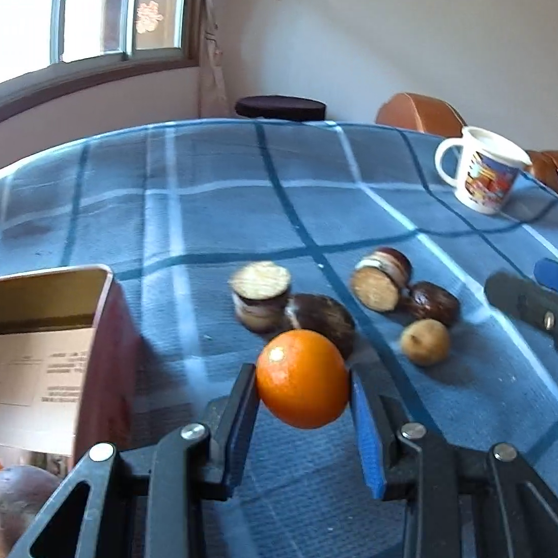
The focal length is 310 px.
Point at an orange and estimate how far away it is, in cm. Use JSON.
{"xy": [302, 375], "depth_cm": 10.2}
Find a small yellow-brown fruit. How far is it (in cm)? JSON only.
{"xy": [426, 339], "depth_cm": 16.1}
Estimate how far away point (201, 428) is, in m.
0.076
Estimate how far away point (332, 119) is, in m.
2.149
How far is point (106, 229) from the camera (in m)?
0.226
